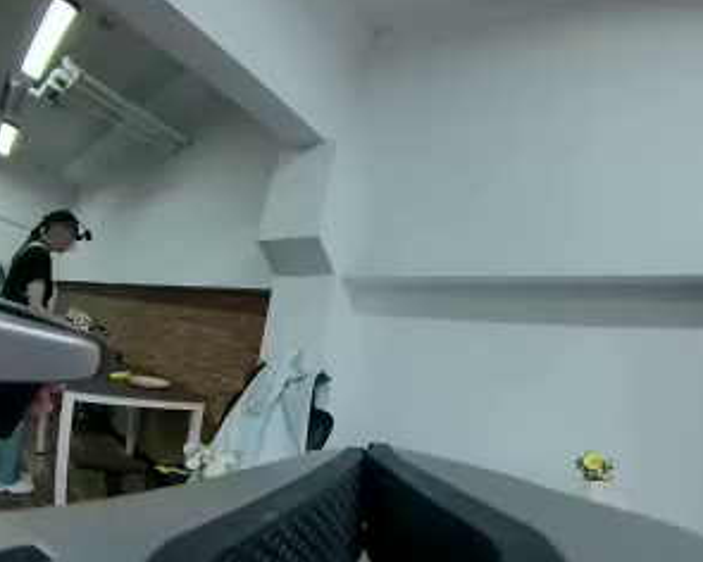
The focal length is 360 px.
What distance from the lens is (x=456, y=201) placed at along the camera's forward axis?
56.13 inches

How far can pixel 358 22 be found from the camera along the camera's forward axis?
1935 mm

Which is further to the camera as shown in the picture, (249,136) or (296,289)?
(249,136)

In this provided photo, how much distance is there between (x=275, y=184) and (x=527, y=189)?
1216 millimetres

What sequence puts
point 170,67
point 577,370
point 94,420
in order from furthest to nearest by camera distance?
point 94,420
point 170,67
point 577,370

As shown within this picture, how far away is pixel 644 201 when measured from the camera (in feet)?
3.318

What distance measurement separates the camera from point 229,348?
2.163 metres

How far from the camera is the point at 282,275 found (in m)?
1.822

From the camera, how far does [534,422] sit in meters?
1.181

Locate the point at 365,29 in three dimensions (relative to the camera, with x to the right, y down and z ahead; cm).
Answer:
(7.2, -159.3, 199.4)

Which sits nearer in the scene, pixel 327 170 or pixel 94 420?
pixel 327 170

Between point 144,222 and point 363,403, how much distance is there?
2.718 metres

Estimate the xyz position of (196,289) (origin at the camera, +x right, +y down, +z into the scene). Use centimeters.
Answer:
(-108.3, 6.1, 242.8)

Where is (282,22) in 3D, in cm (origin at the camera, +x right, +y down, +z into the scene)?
(-33.9, -120.3, 145.3)

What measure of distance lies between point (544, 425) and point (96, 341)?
1.387 m

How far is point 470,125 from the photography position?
58.55 inches

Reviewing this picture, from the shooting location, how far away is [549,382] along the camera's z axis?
3.906 feet

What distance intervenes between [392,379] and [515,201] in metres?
0.912

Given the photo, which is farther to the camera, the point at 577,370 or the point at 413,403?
the point at 413,403

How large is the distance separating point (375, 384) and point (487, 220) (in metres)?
0.862

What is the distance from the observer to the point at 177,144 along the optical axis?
316.1 centimetres

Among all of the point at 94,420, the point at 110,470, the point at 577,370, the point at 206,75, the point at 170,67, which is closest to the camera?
the point at 577,370

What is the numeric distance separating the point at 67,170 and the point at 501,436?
20.983 ft
